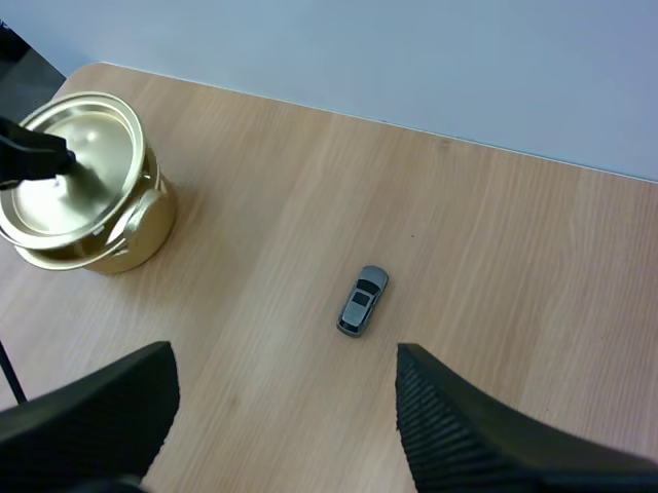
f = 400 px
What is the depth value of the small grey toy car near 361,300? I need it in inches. roughly 13.8 in
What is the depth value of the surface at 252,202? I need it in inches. roughly 17.3 in
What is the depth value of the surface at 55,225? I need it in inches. roughly 14.8 in
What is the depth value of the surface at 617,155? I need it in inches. roughly 13.8 in
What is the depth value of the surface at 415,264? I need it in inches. roughly 14.9 in
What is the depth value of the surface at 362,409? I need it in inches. roughly 13.3 in
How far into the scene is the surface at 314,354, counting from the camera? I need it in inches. roughly 14.3 in
